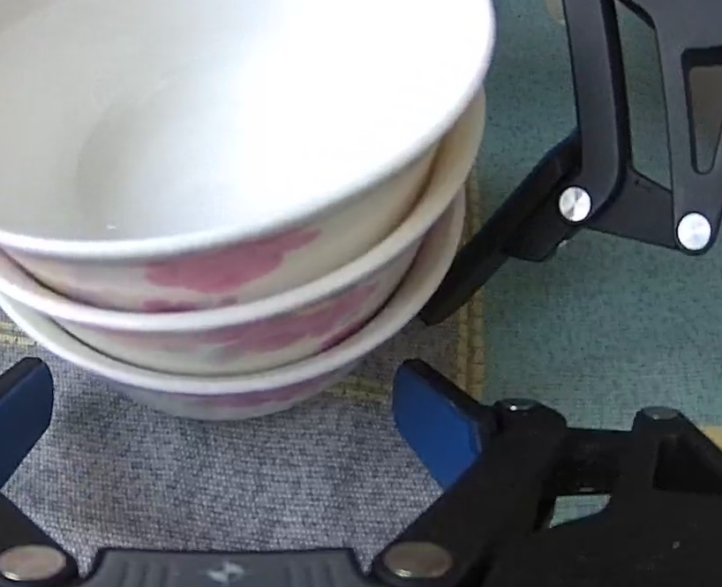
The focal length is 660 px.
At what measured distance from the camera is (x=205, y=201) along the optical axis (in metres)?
0.144

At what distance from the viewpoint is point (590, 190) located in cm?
13.4

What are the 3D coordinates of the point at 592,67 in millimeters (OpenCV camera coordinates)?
(52, -46, 130)

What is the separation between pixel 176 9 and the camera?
146 millimetres

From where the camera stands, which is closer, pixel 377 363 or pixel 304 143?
pixel 304 143

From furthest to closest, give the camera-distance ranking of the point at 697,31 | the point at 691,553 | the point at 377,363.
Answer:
the point at 377,363
the point at 697,31
the point at 691,553

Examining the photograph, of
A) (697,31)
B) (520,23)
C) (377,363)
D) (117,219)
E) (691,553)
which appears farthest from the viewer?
(520,23)

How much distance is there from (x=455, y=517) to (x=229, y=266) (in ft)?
0.139

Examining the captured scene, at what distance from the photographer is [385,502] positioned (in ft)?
0.499

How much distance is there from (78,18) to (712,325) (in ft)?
0.663

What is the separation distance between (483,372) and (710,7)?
106 mm

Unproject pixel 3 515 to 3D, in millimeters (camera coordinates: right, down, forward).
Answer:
(-39, 27, 65)

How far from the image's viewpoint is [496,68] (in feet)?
0.821

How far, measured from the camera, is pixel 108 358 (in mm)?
105

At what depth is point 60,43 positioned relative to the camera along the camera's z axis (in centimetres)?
13.4

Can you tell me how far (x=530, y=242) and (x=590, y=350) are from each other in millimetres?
51

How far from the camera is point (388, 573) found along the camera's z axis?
64mm

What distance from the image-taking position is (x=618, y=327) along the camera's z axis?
186 mm

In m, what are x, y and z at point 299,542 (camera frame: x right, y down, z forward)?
(-0.012, 0.057, 0.144)

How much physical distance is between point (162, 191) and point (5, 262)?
0.190 ft

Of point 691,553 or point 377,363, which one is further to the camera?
point 377,363

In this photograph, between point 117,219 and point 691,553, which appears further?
point 117,219

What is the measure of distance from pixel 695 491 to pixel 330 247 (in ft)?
0.218
